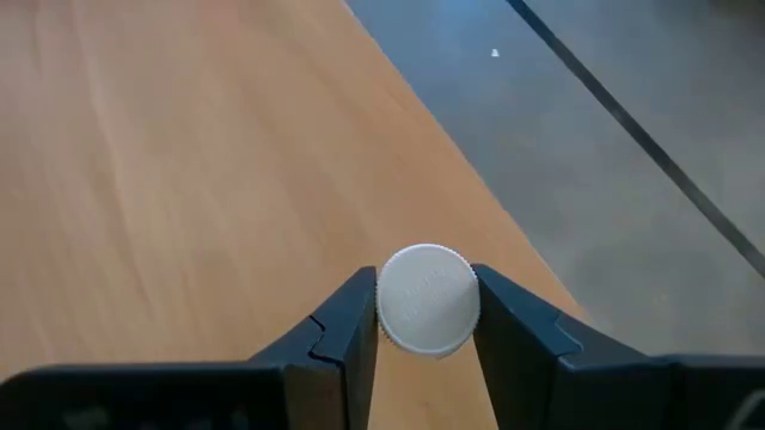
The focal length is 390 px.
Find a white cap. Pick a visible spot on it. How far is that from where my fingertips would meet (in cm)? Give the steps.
Where the fingertips would meet: at (428, 282), depth: about 10.9 cm
White cap: at (428, 300), depth: about 9.0 cm
Ahead = object depth - fingertip depth = 9.0 - 10.9 = -1.9 cm
Right of the fingertips: about -0.2 cm
Down from the fingertips: about 0.1 cm
Distance = sqrt(ahead^2 + right^2 + down^2) = sqrt((-1.9)^2 + (-0.2)^2 + 0.1^2) = 1.9 cm
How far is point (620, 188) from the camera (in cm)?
124.6
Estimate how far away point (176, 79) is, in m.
0.177
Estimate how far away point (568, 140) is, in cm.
127.9
